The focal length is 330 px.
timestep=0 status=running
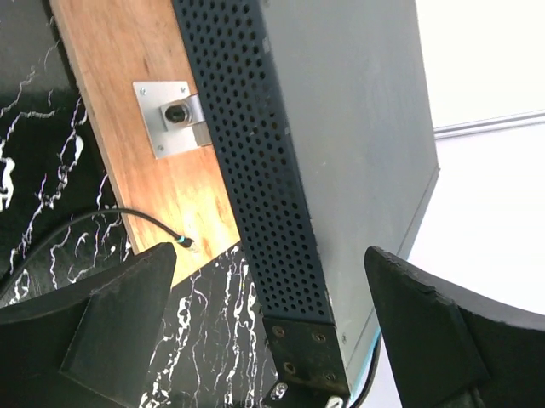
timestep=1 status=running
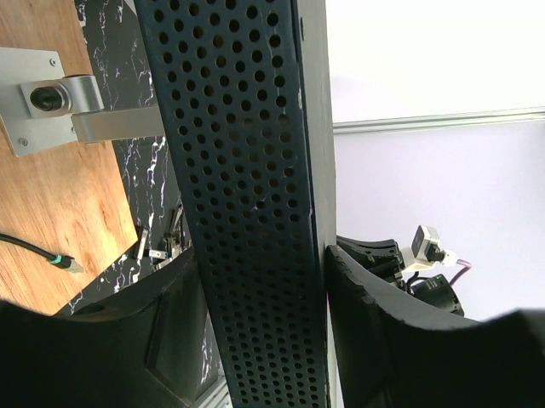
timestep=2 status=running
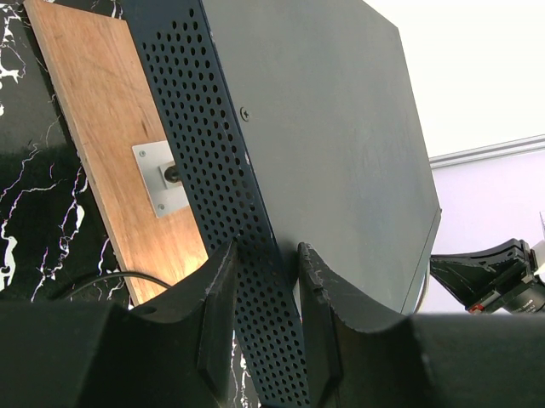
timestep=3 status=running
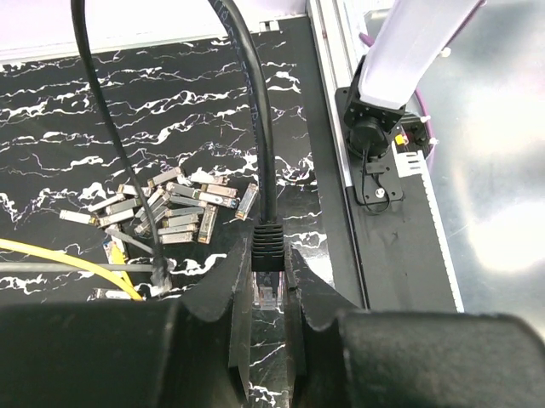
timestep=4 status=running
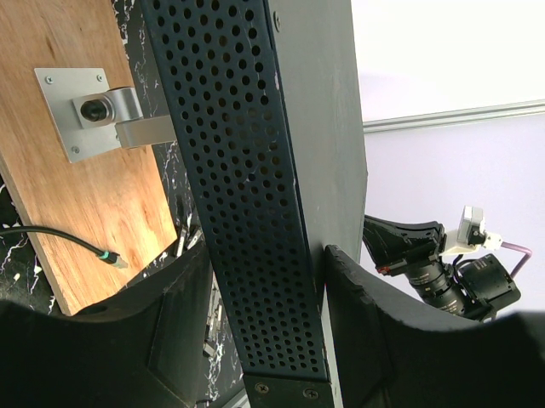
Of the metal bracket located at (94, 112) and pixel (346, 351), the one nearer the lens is pixel (346, 351).
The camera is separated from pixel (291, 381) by 15.2 cm.
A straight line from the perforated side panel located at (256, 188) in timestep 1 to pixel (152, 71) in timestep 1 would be 4.3 cm long.
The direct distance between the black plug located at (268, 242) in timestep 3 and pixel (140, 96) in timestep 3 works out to 52.5 cm.
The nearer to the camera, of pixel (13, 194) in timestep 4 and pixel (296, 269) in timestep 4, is pixel (296, 269) in timestep 4.
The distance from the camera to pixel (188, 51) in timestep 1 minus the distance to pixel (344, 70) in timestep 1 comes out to -85.2 cm.
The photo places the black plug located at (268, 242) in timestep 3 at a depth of 12.4 cm.
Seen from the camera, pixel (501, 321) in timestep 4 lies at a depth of 3.6 cm.
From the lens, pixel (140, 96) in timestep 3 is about 55.6 cm away.
